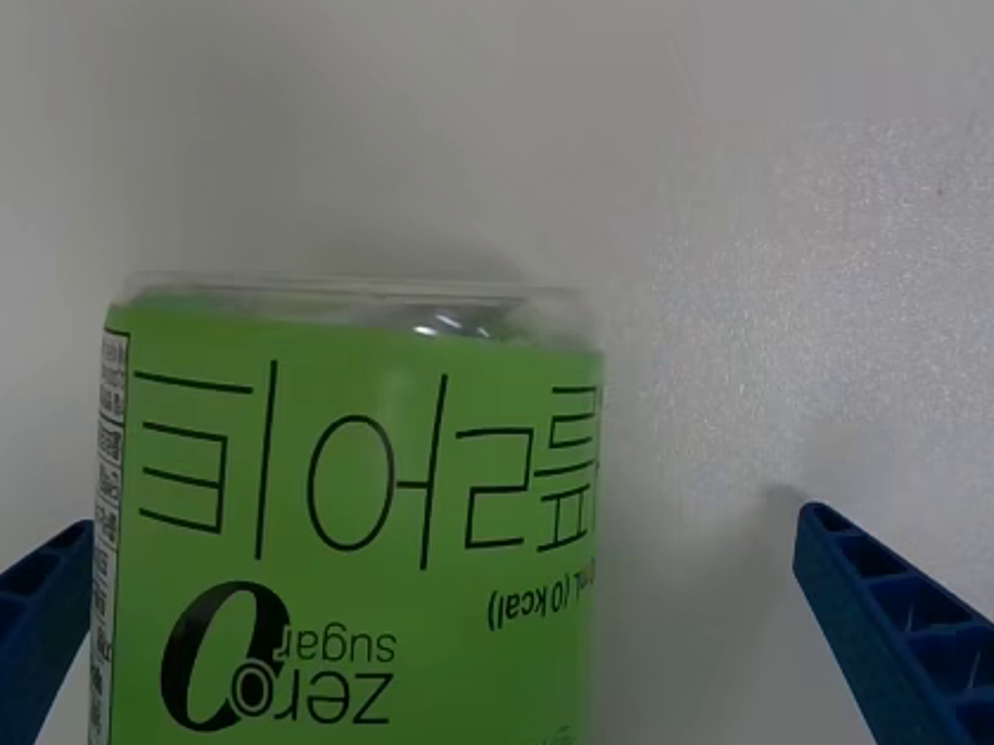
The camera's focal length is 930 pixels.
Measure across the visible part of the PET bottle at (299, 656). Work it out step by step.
Physical size: about 5.9 cm
Edge pixels: (88, 648), (588, 667)
Apparent size = sqrt((588 - 88)^2 + (667 - 648)^2) = 500 px
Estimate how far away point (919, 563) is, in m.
0.138
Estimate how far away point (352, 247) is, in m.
0.155
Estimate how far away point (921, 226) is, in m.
0.139
